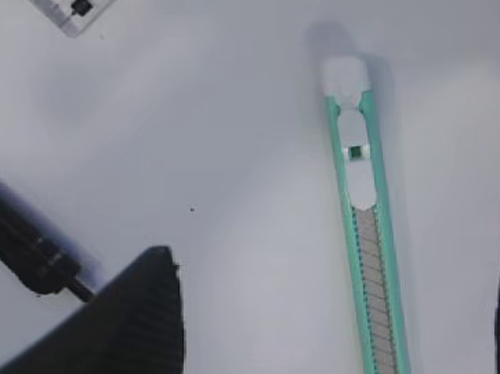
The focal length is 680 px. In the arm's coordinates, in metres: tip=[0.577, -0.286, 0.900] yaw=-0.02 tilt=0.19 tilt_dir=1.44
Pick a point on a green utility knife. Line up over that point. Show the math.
Green utility knife: pixel (345, 82)
Going straight down, the gripper lands at: (324, 129)
Error right in the picture ~ 0.007 m
Error up in the picture ~ 0.015 m
Picture right, in the arm's axes = (cos(yaw), sin(yaw)) = (cos(-0.02), sin(-0.02)) = (1.000, -0.020)
Picture up, in the arm's axes = (-sin(yaw), cos(yaw)) = (0.020, 1.000)
Move = error right * picture right + error up * picture up = 0.007 * (1.000, -0.020) + 0.015 * (0.020, 1.000) = (0.007, 0.015) m
Target = tip + move = (0.577, -0.286) + (0.007, 0.015) = (0.584, -0.271) m
Length of the move = sqrt(0.007**2 + 0.015**2) = 0.017 m
Lined up already (within 0.02 m)? 0.017 < 0.02, so yes
